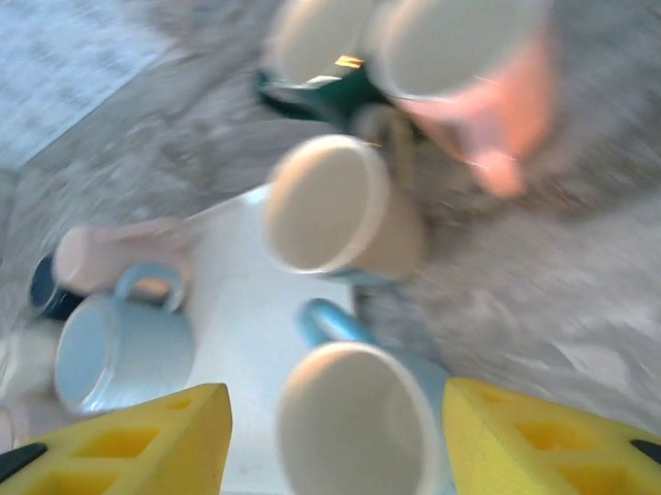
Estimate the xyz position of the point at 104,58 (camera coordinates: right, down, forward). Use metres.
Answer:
(-0.338, -0.283, 0.593)

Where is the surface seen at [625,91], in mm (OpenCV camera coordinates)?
(181, -97, 246)

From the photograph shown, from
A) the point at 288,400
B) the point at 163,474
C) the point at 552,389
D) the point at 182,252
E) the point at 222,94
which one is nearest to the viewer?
the point at 163,474

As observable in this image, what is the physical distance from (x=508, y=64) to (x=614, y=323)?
0.498 ft

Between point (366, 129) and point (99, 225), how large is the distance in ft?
1.57

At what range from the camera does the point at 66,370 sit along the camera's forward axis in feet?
1.17

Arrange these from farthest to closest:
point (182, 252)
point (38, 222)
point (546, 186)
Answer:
point (38, 222) → point (182, 252) → point (546, 186)

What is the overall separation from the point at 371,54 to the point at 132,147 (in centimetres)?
47.2

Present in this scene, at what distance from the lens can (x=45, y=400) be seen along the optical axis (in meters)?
0.35

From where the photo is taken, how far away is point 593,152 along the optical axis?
0.811 ft

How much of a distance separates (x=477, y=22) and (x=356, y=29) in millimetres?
69

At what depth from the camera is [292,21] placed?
264mm

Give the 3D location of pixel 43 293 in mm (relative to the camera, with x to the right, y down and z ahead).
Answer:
(-300, 47, 416)

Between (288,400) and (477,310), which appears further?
(477,310)

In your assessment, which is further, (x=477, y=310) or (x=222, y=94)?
(x=222, y=94)

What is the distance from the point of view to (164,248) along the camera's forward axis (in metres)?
0.41

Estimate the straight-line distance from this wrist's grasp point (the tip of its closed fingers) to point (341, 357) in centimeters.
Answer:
10.4

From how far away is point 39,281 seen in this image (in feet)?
1.41

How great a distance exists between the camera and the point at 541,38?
182mm

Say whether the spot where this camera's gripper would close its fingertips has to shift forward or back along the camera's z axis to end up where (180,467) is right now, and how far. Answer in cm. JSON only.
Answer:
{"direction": "back", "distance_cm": 2.7}

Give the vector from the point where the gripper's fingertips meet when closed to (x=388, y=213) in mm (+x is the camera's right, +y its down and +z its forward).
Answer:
(28, -53, 115)

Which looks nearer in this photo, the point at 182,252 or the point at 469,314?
the point at 469,314

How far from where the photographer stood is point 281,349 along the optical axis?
33.7cm

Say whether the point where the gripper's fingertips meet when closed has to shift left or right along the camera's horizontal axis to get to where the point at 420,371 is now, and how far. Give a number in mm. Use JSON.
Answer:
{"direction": "right", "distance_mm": 40}

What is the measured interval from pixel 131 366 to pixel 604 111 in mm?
392

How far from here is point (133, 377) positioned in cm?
33.7

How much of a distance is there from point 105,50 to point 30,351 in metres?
0.44
